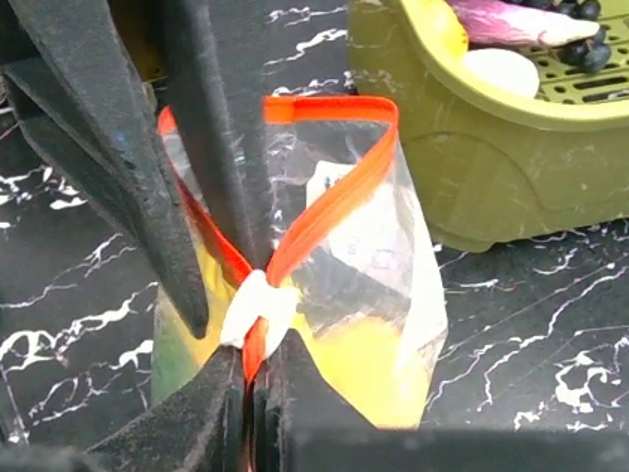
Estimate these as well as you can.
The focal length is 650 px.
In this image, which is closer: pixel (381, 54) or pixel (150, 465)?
I'd say pixel (150, 465).

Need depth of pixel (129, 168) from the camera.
I'd estimate 13.4 cm.

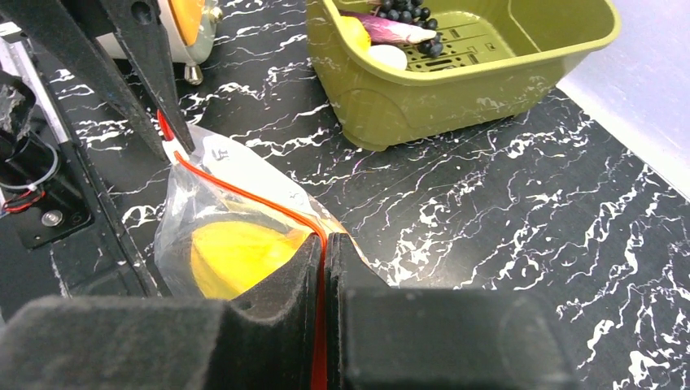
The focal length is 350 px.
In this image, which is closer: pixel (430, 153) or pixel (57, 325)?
I'd say pixel (57, 325).

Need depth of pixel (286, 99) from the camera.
I'd estimate 52.4 cm.

